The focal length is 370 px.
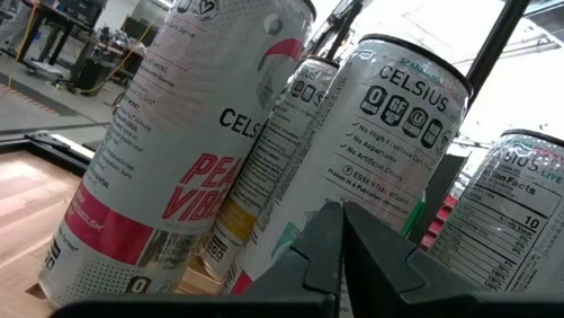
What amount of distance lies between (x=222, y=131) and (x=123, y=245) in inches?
2.23

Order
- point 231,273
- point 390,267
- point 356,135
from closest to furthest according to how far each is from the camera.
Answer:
point 390,267
point 356,135
point 231,273

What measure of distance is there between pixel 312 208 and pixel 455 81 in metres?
0.075

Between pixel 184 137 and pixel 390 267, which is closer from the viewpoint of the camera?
pixel 390 267

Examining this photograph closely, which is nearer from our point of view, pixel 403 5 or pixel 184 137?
pixel 184 137

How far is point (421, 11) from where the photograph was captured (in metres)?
3.700

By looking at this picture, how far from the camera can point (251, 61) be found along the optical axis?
0.462 ft

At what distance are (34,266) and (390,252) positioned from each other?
482mm

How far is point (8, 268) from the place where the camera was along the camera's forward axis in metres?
0.410

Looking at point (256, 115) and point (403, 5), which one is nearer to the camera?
point (256, 115)

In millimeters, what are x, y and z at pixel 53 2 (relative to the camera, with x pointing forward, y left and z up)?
(4913, 2949, 2022)

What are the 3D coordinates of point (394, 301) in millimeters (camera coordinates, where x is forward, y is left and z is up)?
(60, -19, -24)

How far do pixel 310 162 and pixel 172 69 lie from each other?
0.205 feet

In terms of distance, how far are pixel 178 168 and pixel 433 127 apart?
3.86 inches

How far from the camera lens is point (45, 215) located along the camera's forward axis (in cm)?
54.3

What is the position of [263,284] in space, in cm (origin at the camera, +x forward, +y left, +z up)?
(6.1, 0.3, -2.1)

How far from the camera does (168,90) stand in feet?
0.447

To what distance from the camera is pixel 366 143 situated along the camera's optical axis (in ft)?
0.445

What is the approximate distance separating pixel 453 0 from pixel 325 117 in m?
3.948

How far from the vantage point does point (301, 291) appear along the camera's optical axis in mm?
58

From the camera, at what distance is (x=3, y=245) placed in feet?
1.451

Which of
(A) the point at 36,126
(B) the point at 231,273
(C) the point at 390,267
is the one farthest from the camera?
(A) the point at 36,126

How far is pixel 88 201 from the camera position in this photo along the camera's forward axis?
14.5 cm
